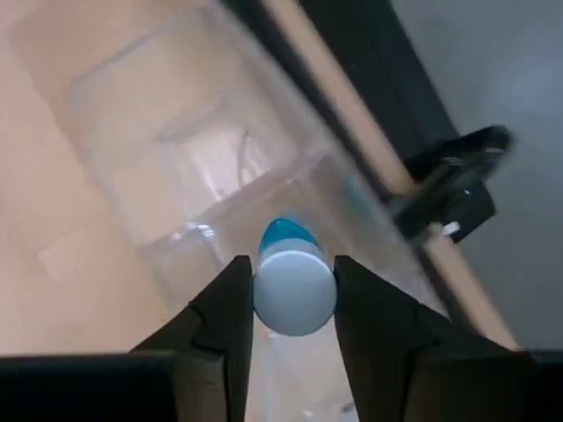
The actual distance between the white cap located at column 294, row 287 and pixel column 53, row 174 is close to 16.1 cm.
The z-distance from the camera to pixel column 269, row 76 is 18.7 cm.
The z-distance from the camera to the white cap located at column 294, row 287 is 9.6 cm.
The straight-line distance between pixel column 442, row 311 and pixel column 397, row 260 is 3.1 cm.
The depth at pixel column 250, row 290 is 8.9 cm.
Weighing pixel column 450, row 74 against pixel column 442, row 311 for camera distance, the nearer is pixel column 442, row 311.
Pixel column 53, row 174 is at a depth of 19.2 cm.
Pixel column 397, row 260 appears at a camera distance of 18.9 cm.
